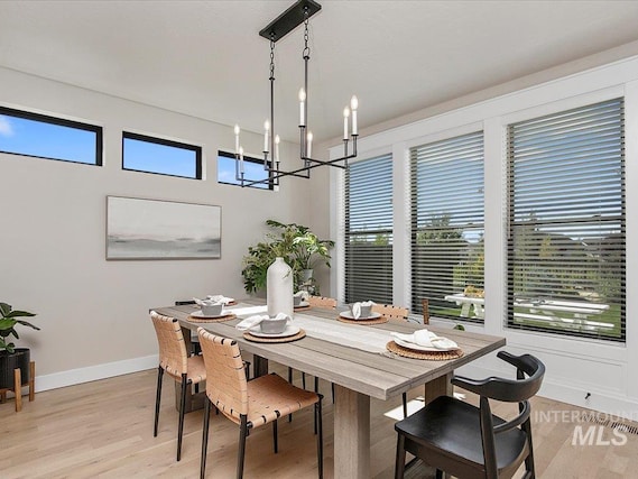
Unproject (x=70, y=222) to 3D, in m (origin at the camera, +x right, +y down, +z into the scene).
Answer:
(-2.38, -0.16, 3.55)

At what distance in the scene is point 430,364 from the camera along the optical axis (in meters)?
1.58

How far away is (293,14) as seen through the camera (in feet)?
8.02

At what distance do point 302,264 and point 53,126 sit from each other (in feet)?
10.00

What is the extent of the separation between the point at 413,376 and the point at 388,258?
10.6 ft

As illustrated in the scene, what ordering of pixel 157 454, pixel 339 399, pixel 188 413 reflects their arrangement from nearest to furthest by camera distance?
pixel 339 399
pixel 157 454
pixel 188 413

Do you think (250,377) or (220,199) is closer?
(250,377)

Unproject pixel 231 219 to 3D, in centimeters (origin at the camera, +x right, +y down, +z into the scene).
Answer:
(-110, -25, 470)

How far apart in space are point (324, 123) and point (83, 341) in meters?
3.58

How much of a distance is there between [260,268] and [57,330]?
6.93 ft

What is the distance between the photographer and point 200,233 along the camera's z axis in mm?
4391

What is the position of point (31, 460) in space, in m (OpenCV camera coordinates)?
(-1.75, 1.35, 2.26)

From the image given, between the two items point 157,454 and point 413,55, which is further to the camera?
point 413,55

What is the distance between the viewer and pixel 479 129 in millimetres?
3741

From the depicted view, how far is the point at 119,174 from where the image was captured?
3.85 metres

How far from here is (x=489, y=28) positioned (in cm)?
269

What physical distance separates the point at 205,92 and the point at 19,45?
1467 millimetres

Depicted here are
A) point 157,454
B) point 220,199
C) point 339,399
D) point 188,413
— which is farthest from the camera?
point 220,199

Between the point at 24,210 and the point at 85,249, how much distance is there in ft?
1.97

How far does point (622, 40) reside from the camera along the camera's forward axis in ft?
9.49

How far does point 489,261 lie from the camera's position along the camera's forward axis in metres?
3.60

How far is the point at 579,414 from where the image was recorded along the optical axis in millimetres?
2930
